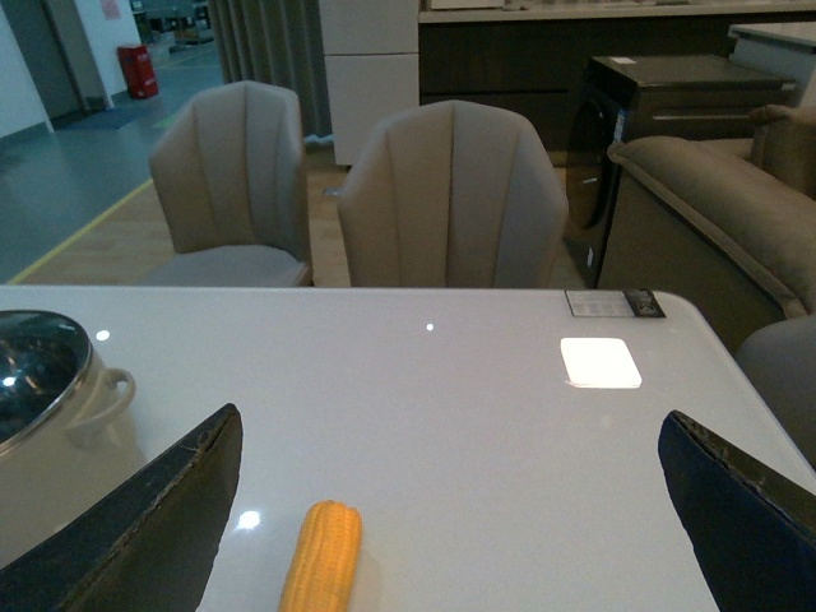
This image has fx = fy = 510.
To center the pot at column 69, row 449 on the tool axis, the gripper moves 27.8 cm to the left and 22.5 cm down.
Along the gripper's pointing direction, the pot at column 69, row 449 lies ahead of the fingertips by 21.4 cm.
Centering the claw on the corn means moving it 7.2 cm to the left and 28.4 cm down.
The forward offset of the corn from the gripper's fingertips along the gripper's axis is 15.9 cm.
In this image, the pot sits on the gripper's left.
